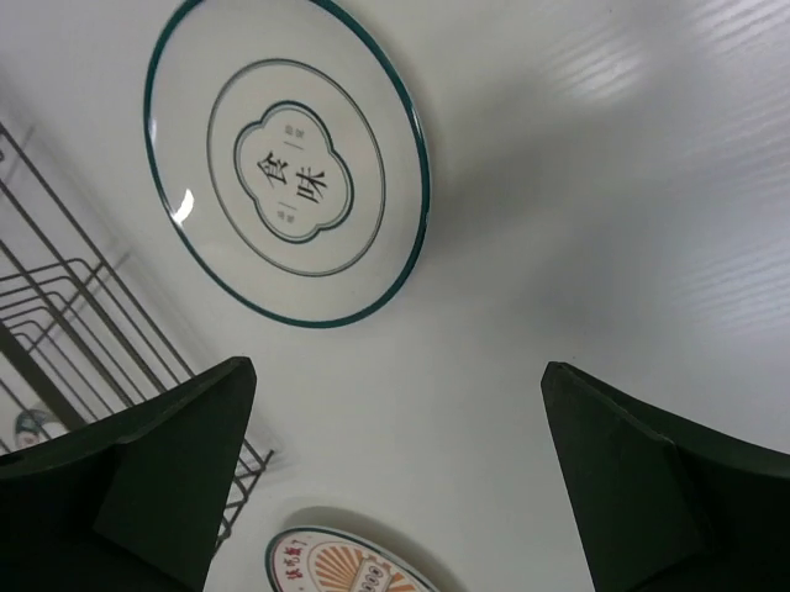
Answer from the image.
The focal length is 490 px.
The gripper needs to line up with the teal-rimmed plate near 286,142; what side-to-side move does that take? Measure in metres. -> left by 0.059 metres
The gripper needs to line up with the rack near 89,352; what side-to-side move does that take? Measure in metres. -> left by 0.289 metres
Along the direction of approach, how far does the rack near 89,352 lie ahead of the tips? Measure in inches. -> 7.1 inches
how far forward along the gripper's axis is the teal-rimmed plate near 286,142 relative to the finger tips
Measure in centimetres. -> 15.8 centimetres
